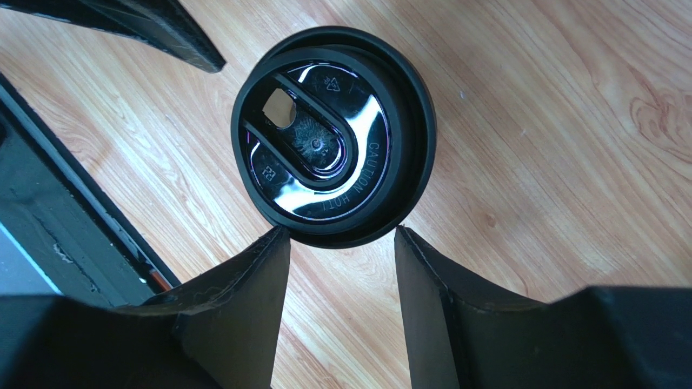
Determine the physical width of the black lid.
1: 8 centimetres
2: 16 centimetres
1
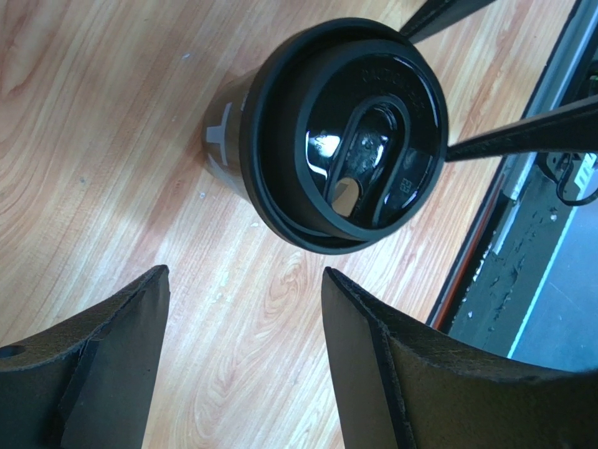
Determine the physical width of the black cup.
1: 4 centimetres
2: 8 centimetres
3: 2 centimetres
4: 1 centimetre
2
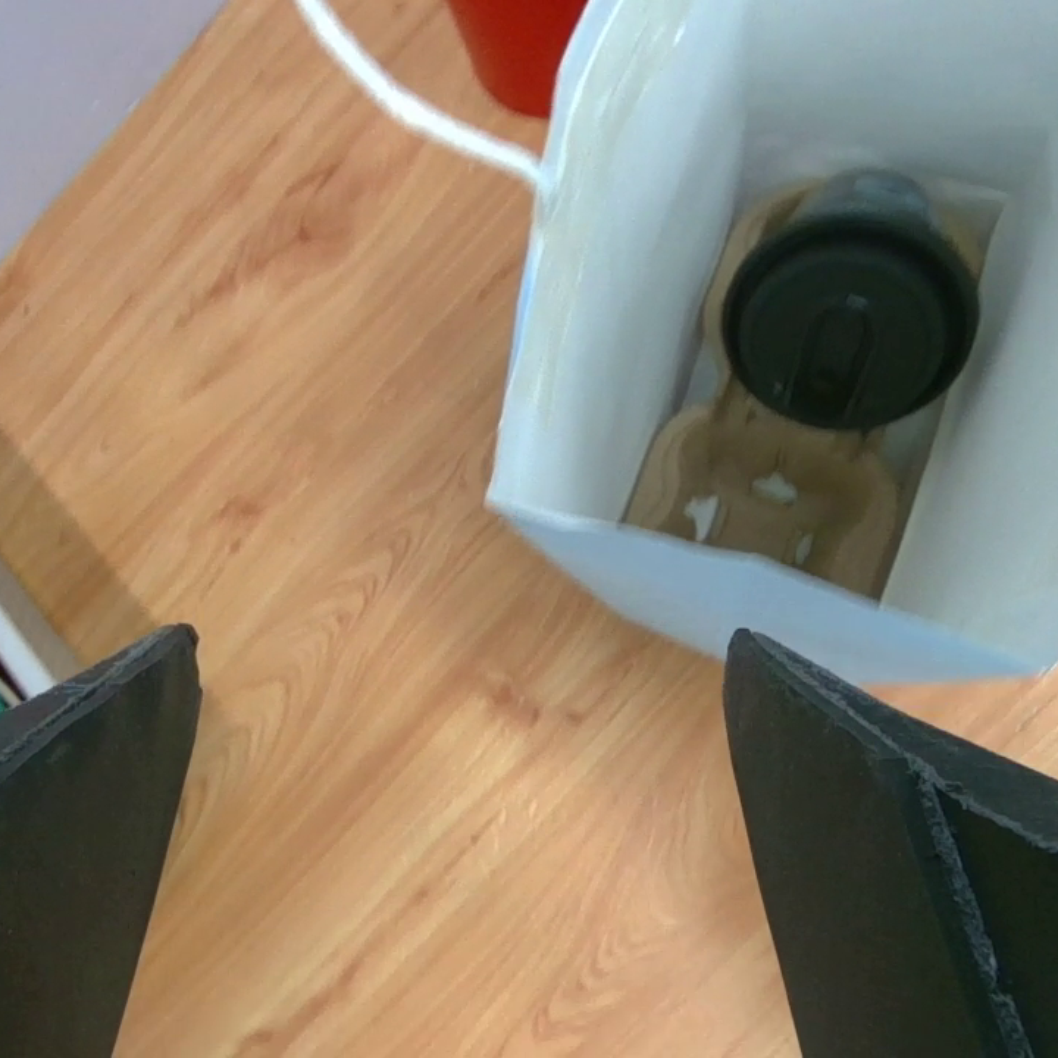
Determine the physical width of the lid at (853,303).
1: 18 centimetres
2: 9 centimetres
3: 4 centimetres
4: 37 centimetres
2
